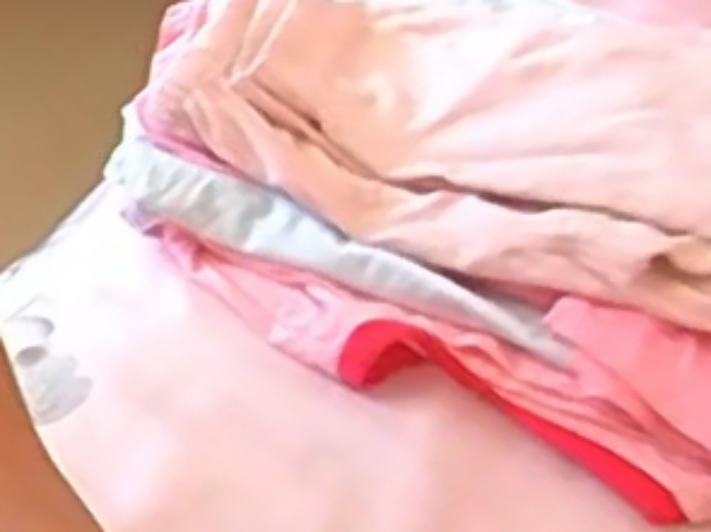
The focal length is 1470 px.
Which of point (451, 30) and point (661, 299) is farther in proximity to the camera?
point (451, 30)

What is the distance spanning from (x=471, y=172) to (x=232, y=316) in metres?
0.12

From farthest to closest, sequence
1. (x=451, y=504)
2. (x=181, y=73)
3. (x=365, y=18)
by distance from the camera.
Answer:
1. (x=365, y=18)
2. (x=181, y=73)
3. (x=451, y=504)

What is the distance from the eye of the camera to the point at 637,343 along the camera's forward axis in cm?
61.0

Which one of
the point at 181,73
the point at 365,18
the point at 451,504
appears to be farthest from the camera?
the point at 365,18

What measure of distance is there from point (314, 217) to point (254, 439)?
10.3cm

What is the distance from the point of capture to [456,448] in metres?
0.60

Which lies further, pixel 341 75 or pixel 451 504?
pixel 341 75

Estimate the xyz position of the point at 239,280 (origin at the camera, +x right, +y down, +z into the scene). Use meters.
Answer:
(-0.051, 0.006, 0.652)

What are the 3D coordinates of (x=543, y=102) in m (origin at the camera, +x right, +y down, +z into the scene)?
(0.084, -0.074, 0.676)

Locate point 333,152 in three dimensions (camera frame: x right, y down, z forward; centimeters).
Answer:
(-1.0, -5.1, 66.4)

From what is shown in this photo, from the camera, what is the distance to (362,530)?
57.8 cm

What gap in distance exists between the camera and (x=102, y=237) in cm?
68.3

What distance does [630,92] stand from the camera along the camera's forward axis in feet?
2.21

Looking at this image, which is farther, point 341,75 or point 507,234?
point 341,75

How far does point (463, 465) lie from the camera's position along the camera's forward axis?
596 millimetres

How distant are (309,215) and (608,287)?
0.13 metres

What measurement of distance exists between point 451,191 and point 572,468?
0.13 m

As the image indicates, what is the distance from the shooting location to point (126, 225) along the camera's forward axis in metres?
0.68

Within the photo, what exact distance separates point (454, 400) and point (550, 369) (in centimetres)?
4.2

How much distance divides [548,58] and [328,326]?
167 mm

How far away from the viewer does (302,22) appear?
70.4 centimetres

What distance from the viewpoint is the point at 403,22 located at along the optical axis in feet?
2.40
